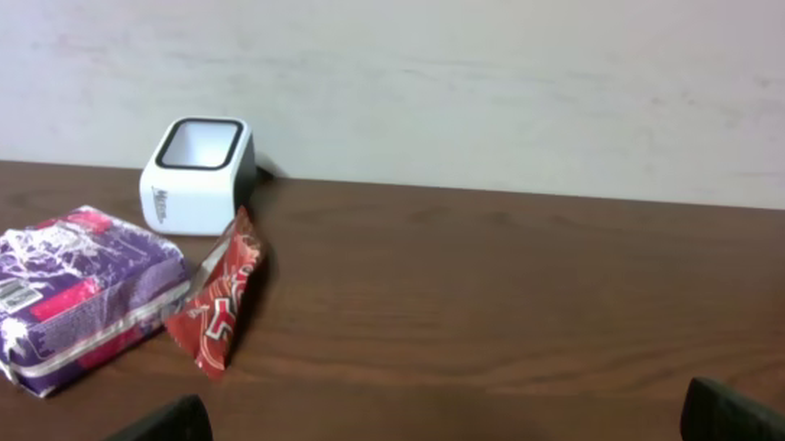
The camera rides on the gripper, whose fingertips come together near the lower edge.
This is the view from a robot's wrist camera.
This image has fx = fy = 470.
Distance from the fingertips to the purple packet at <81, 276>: 31.1 cm.
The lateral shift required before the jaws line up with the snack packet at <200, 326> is 16.1 cm left.
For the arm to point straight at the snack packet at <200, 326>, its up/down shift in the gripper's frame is 10.2 cm down.
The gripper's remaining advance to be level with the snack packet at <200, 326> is 19.6 cm.
